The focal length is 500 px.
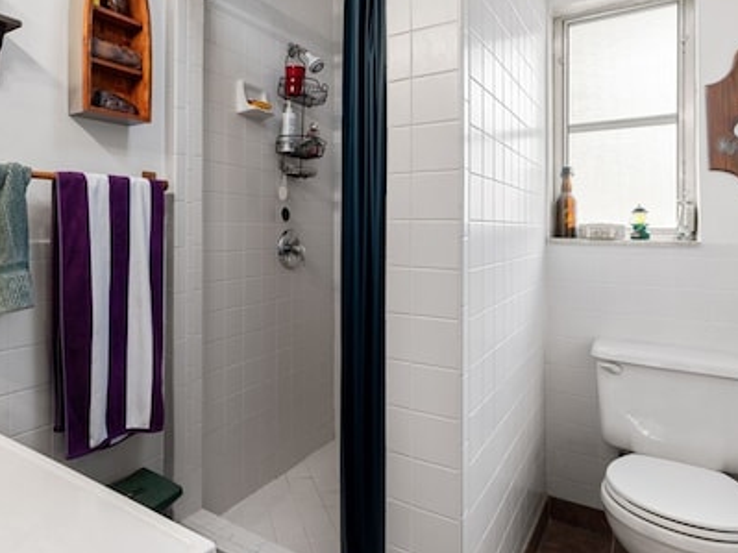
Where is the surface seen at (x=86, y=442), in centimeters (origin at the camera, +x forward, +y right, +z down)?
(126, -76, 45)

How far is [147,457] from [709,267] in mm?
2038

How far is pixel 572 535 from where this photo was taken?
2117 millimetres

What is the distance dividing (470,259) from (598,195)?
1.22 meters

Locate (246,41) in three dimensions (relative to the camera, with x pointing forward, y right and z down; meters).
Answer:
(1.94, -0.50, -0.95)

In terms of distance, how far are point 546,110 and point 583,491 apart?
4.99ft

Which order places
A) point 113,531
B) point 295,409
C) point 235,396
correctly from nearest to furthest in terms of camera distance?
point 113,531, point 235,396, point 295,409

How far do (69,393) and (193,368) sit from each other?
49 centimetres

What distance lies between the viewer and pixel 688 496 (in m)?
1.57

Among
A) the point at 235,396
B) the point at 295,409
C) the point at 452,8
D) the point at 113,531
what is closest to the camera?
the point at 113,531

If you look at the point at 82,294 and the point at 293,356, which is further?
the point at 293,356

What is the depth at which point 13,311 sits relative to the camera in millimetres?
1057

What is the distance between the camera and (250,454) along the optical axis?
2046mm

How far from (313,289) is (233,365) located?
2.00 feet

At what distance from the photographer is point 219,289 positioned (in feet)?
6.04

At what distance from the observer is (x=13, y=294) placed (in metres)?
1.04

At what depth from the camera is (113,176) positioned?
128 cm

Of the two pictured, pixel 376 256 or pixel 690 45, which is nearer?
pixel 376 256

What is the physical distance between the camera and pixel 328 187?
97.5 inches

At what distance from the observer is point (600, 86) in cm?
218

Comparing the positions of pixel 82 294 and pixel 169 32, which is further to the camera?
pixel 169 32

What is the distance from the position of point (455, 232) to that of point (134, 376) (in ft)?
3.20

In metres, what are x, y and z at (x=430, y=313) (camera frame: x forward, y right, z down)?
(1.19, 0.13, 0.08)
